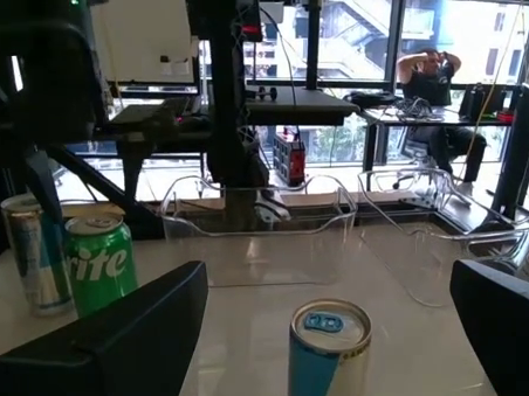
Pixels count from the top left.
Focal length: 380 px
(1) From the camera's view, the soda can at (331, 325) is not on which side of the green can at (100, 241): left or right?
Solution: left
(2) Putting the green can at (100, 241) into the spot the soda can at (331, 325) currently occupies means moving it which way in the image, left or right?
Solution: right
(3) In OpenGL-style texture coordinates with v = 0 at the bottom of the image, which has the smaller v, the green can at (100, 241) or the soda can at (331, 325)?
Solution: the soda can
